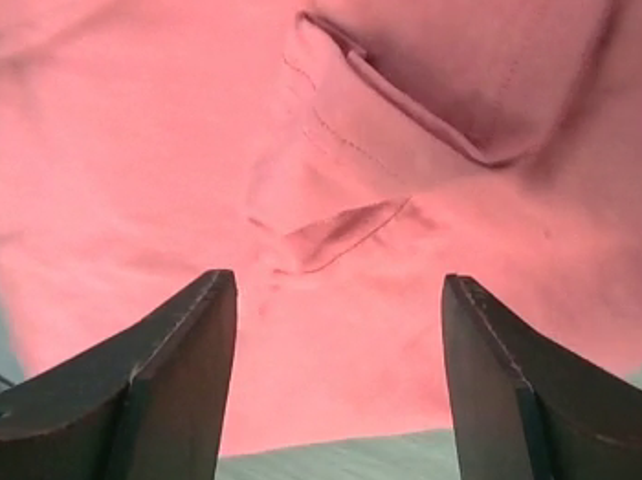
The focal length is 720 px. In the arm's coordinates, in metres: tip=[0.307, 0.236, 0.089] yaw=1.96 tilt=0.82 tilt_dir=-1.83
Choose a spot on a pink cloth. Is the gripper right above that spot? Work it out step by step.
Pink cloth: pixel (573, 35)
Spot straight below the gripper: (488, 201)
Error right in the image ≈ 0.019 m
Error up in the image ≈ 0.047 m
Image right, in the arm's axes = (cos(yaw), sin(yaw)) = (cos(1.96), sin(1.96)) = (-0.379, 0.925)
Image up, in the arm's axes = (-sin(yaw), cos(yaw)) = (-0.925, -0.379)
Move = error right × image right + error up × image up = 0.019 × (-0.379, 0.925) + 0.047 × (-0.925, -0.379) = (-0.051, 0.000) m
Goal = tip + move = (0.307, 0.236) + (-0.051, 0.000) = (0.256, 0.236) m
Length of the move = √((-0.051)² + 0.000²) = 0.051 m
Lined up (within 0.02 m)? 0.051 ≥ 0.02, so no
